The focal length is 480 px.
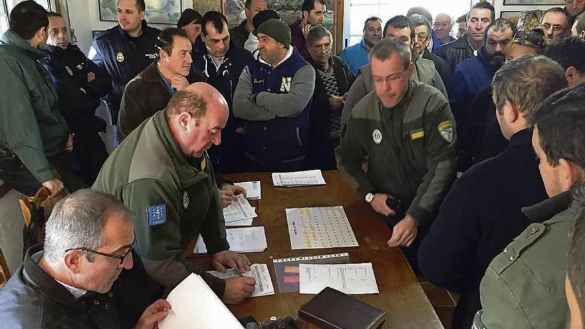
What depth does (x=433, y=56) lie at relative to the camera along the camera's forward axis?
11.3 feet

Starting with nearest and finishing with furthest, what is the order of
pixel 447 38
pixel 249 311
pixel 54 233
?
pixel 54 233 → pixel 249 311 → pixel 447 38

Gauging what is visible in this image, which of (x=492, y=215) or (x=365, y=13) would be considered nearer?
(x=492, y=215)

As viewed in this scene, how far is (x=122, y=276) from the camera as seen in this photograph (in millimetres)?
1614

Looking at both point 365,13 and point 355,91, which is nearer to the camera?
point 355,91

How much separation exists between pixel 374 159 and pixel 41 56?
1971mm

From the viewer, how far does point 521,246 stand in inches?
40.3

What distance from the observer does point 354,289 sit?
164 centimetres

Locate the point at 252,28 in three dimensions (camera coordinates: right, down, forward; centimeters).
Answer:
(-34, -115, 409)

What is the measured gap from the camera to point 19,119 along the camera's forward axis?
2562 mm

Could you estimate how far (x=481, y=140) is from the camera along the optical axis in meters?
2.83

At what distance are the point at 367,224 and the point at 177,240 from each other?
87 centimetres

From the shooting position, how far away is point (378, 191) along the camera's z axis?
2324 millimetres

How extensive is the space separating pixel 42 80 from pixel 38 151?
0.45 meters

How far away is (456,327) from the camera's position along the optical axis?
1805 mm

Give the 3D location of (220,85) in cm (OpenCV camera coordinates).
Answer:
(-51, -56, 342)

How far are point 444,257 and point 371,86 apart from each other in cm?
147

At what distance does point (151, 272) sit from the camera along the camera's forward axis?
160 centimetres

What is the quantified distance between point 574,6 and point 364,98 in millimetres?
2379

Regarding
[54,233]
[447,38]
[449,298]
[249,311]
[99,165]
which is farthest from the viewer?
[447,38]

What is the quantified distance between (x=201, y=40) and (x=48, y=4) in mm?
1387

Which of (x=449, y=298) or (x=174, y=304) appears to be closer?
(x=174, y=304)

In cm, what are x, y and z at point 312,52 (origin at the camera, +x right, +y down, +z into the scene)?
(14, -81, 349)
